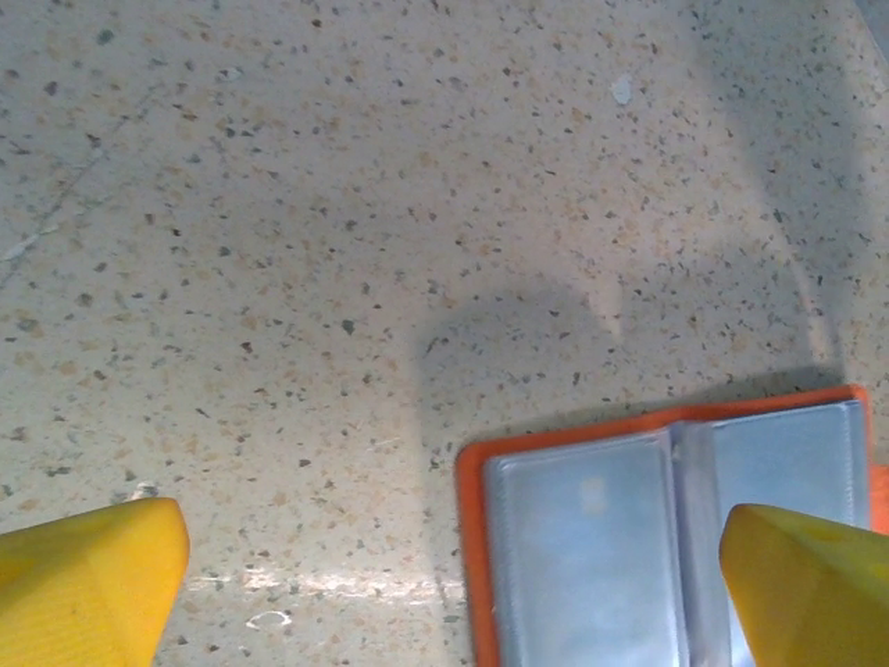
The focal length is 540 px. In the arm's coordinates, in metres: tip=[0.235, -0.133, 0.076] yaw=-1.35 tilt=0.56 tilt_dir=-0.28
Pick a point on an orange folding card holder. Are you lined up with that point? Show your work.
Orange folding card holder: pixel (470, 462)
Where the gripper would land: (386, 454)
Gap right in the image ≈ 0.026 m
Gap up in the image ≈ -0.003 m
Image right, in the arm's axes = (cos(yaw), sin(yaw)) = (cos(-1.35), sin(-1.35)) = (0.219, -0.976)
Image up, in the arm's axes = (-sin(yaw), cos(yaw)) = (0.976, 0.219)
Move = gap right × image right + gap up × image up = 0.026 × (0.219, -0.976) + (-0.003) × (0.976, 0.219) = (0.003, -0.026) m
Goal = tip + move = (0.235, -0.133) + (0.003, -0.026) = (0.238, -0.159) m
Length of the move = √(0.003² + (-0.026)²) = 0.026 m
Lined up (within 0.02 m)? 0.026 ≥ 0.02, so no
